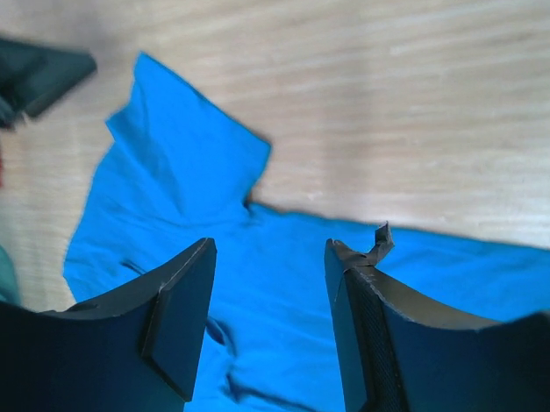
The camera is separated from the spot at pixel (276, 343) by 12.9 inches.
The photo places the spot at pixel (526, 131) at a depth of 8.8 inches.
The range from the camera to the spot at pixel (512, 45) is 8.6 inches.
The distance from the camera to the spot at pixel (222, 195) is 12.6 inches.
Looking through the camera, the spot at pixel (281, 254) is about 12.2 inches away.
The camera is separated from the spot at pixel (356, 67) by 10.2 inches.
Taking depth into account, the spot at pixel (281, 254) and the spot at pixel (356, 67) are 6.5 inches apart.
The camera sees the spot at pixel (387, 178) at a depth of 10.4 inches.
